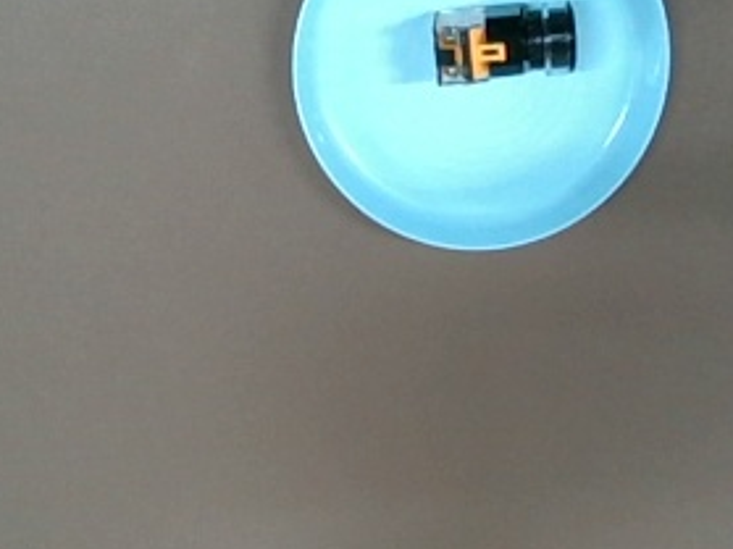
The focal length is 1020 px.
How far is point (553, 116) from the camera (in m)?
0.525
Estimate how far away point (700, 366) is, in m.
0.581
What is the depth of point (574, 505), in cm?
60.6
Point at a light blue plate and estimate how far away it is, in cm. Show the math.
Position in the image: (492, 164)
Edges: (295, 60), (668, 60)
Apparent size = 668 − 295 = 373 px
Physical size ≈ 18.6 cm
Distance from the camera = focal length × physical size ÷ apparent size = 1020 × 18.6 ÷ 373 = 50.9 cm
